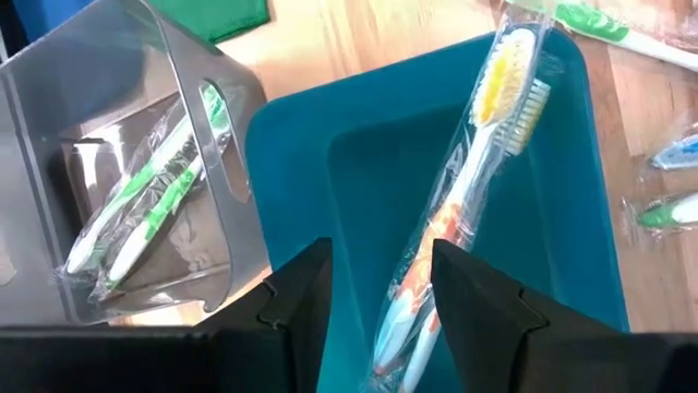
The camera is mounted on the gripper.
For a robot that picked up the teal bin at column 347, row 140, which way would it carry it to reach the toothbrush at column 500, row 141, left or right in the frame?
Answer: Right
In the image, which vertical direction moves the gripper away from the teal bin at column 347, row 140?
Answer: Down
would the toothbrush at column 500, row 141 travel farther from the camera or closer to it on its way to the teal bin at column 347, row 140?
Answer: Farther
